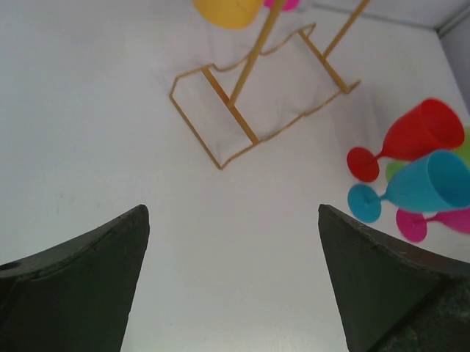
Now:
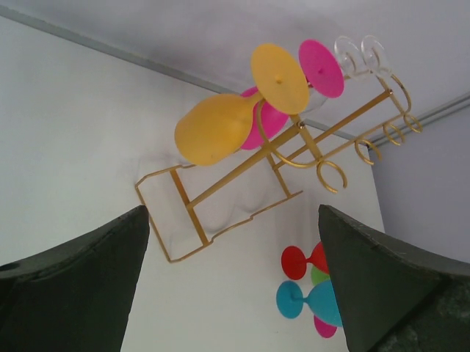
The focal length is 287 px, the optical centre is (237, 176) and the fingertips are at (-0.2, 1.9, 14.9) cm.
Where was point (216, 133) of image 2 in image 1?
out of view
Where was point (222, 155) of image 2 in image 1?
[252, 4]
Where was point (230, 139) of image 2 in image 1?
out of view
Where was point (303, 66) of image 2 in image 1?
out of view
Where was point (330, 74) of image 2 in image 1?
out of view
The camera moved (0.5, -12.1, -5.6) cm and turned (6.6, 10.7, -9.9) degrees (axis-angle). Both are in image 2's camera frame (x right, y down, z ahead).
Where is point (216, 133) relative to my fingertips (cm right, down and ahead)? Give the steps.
In image 1: out of view, so can't triangulate
Depth ≈ 33.8 cm
Right of the camera = (x - centre x) · depth / focal length = (216 - 237) · 33.8 / 287 = -2.5 cm
Down from the camera = (y - centre y) · depth / focal length = (133 - 176) · 33.8 / 287 = -5.1 cm
Offset = (right, down, depth) - fingertips = (-2.5, -5.1, 33.8) - (-0.2, 1.9, 14.9) = (-2.3, -7.0, 18.9) cm
Between the fingers? no
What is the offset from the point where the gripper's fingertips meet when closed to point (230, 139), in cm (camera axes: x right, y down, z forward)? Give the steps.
In image 1: out of view, so can't triangulate
Depth ≈ 34.1 cm
Right of the camera = (x - centre x) · depth / focal length = (230 - 237) · 34.1 / 287 = -0.8 cm
Down from the camera = (y - centre y) · depth / focal length = (139 - 176) · 34.1 / 287 = -4.4 cm
Offset = (right, down, depth) - fingertips = (-0.8, -4.4, 34.1) - (-0.2, 1.9, 14.9) = (-0.6, -6.3, 19.2) cm
Between the fingers? no
